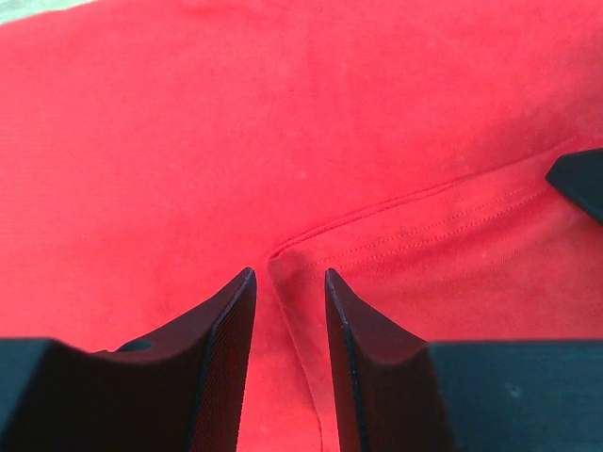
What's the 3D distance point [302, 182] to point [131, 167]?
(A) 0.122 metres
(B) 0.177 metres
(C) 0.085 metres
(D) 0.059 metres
(C) 0.085 metres
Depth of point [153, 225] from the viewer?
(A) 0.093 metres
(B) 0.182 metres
(B) 0.182 metres
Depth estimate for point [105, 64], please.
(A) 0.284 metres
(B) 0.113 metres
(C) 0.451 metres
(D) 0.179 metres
(D) 0.179 metres
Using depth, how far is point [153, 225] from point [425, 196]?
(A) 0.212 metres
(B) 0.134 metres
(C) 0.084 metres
(B) 0.134 metres
